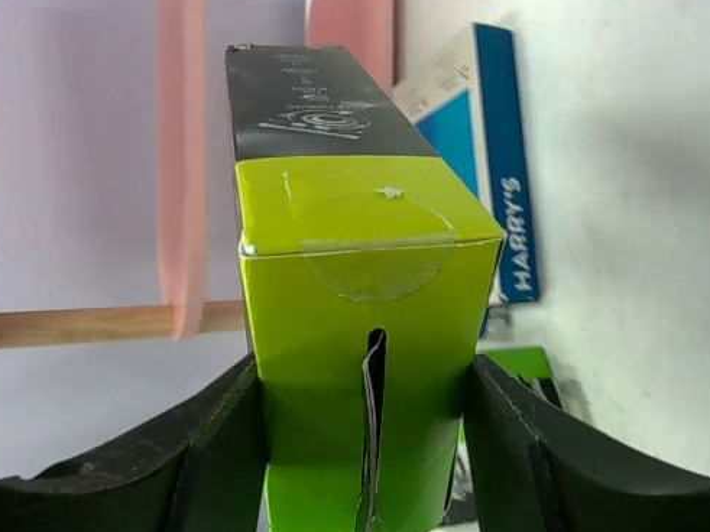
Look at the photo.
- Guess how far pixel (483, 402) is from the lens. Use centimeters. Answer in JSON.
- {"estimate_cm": 11.5}
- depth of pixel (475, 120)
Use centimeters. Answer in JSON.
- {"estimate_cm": 37.9}
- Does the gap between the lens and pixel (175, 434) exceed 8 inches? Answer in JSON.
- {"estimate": false}
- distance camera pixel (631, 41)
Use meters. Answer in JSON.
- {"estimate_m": 0.308}
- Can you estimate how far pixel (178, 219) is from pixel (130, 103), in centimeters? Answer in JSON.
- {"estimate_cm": 29.2}
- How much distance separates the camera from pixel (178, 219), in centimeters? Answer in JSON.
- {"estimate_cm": 48.9}
